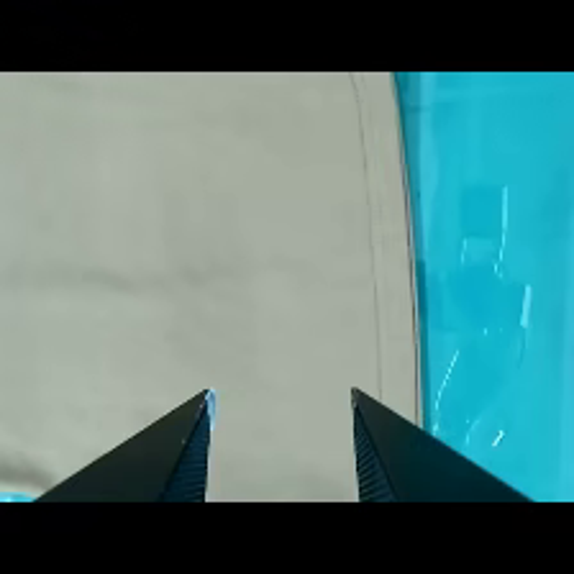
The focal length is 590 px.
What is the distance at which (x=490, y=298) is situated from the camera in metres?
0.303

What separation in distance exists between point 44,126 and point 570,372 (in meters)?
0.326

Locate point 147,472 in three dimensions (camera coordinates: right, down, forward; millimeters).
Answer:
(-20, 30, 115)

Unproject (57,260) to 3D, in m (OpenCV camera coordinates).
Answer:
(-0.121, -0.037, 0.372)

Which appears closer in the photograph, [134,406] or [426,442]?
[426,442]

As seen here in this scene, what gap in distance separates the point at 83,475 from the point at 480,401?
0.830ft

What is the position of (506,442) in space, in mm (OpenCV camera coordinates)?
(136, 65, 312)

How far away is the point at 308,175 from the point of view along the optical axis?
319 mm

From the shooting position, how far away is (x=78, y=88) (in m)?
0.346

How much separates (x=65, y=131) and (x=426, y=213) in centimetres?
21.6

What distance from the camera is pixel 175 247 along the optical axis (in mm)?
349

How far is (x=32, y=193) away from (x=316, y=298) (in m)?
0.190

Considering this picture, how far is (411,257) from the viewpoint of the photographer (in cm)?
30.9

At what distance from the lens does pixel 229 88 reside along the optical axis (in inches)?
12.67

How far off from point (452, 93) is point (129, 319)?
8.72 inches

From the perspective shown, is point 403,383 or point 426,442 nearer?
point 426,442

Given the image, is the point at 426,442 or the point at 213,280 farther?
the point at 213,280

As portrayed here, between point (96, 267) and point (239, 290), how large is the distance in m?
0.095

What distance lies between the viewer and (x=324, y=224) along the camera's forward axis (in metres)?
0.321

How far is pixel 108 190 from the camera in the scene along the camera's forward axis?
354mm

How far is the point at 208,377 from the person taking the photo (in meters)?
0.358
